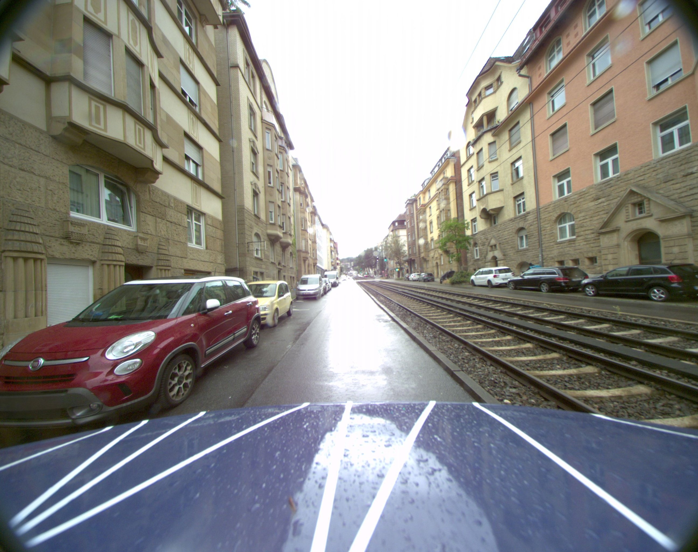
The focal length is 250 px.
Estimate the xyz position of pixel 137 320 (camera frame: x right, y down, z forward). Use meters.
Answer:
(-3.83, 0.76, 4.42)

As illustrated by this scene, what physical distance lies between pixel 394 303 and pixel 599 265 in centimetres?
1419

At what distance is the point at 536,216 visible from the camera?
68.9 ft

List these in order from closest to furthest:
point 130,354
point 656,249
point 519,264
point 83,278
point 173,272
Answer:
point 130,354, point 83,278, point 173,272, point 656,249, point 519,264

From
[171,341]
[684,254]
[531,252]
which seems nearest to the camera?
[171,341]

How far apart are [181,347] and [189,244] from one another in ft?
32.8

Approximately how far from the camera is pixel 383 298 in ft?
57.3

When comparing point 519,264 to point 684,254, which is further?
point 519,264

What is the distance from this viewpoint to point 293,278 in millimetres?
29423

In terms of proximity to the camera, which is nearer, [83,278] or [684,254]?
[83,278]

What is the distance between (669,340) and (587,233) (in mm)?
15182

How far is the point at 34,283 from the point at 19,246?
2.56 feet

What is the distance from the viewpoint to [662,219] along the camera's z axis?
12.2 meters

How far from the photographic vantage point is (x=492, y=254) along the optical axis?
27357mm

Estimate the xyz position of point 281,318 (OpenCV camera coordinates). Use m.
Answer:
(-2.55, 1.49, 9.09)

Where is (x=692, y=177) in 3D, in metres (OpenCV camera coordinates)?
(15.89, -4.68, 11.37)

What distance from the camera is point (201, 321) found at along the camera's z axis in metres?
3.70

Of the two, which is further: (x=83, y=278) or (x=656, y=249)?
(x=656, y=249)

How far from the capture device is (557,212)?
61.6 ft

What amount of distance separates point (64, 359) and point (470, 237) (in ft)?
100

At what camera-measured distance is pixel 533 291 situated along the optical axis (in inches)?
639

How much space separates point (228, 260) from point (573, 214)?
24.3 metres

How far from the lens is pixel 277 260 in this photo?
23.3 meters
